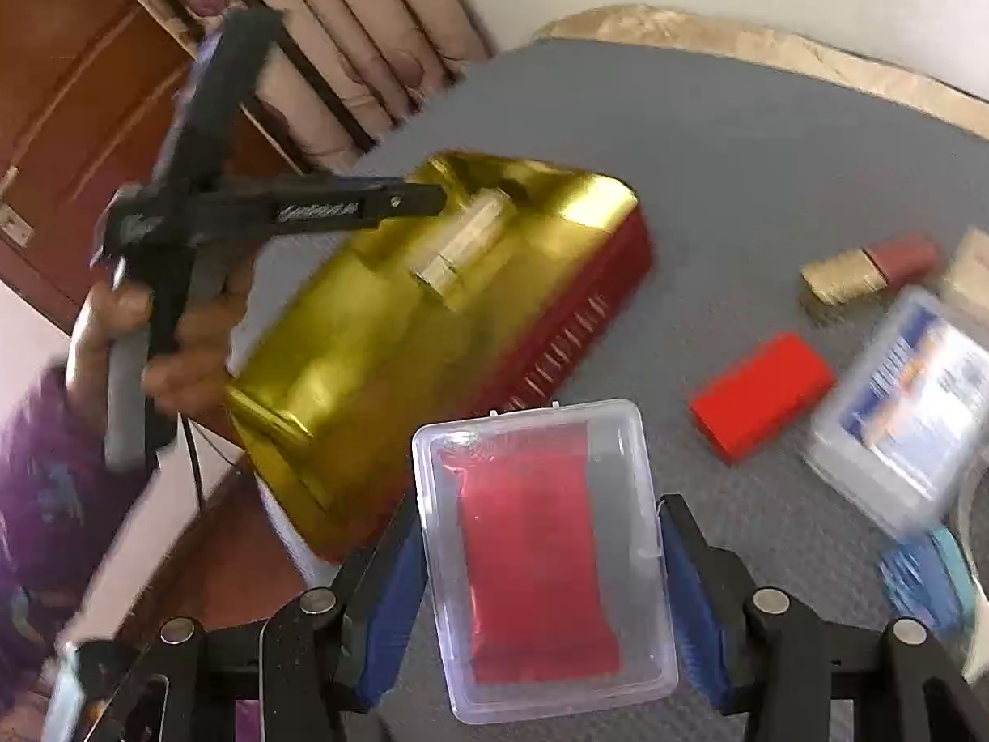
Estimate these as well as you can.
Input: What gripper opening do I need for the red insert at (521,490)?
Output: About 2.8 centimetres across.
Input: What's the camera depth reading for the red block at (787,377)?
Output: It's roughly 19.0 centimetres from the lens.
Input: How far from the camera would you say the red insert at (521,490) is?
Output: That's 10.6 centimetres.
